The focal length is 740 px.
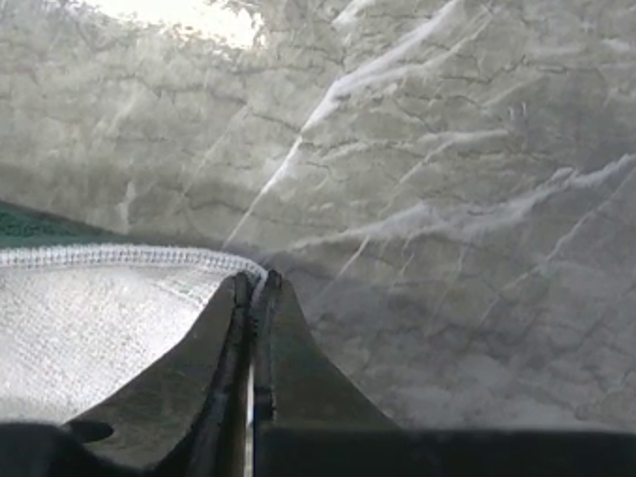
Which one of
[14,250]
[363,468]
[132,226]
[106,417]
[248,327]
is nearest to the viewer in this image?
[363,468]

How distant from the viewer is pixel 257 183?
0.17 m

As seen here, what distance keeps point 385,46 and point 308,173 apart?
3.3 centimetres

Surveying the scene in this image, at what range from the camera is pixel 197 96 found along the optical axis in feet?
0.54

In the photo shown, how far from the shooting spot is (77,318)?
0.16 metres

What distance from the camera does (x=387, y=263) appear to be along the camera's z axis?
170mm

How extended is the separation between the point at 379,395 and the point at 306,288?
31 millimetres

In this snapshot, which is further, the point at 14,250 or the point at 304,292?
the point at 304,292

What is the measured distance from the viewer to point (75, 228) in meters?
0.17

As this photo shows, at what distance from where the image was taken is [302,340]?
108 mm

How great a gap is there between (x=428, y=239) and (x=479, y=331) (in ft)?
0.08

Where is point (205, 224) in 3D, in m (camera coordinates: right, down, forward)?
(-0.026, -0.003, 0.169)

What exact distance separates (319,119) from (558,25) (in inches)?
2.18

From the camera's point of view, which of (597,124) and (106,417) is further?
(597,124)

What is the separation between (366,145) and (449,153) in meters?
0.02

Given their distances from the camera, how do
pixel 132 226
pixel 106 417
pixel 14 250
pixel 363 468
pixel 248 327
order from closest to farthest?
1. pixel 363 468
2. pixel 106 417
3. pixel 248 327
4. pixel 14 250
5. pixel 132 226

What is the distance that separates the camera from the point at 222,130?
0.17 meters

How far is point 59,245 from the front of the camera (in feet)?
0.50

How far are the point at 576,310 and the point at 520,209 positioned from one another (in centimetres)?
2.7

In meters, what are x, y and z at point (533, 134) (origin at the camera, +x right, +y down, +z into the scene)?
(0.047, -0.023, 0.164)

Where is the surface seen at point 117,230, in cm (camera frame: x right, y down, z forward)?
(-4.7, -0.2, 17.0)

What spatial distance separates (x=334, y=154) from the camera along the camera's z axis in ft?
0.54

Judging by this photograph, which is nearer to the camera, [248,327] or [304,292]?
[248,327]
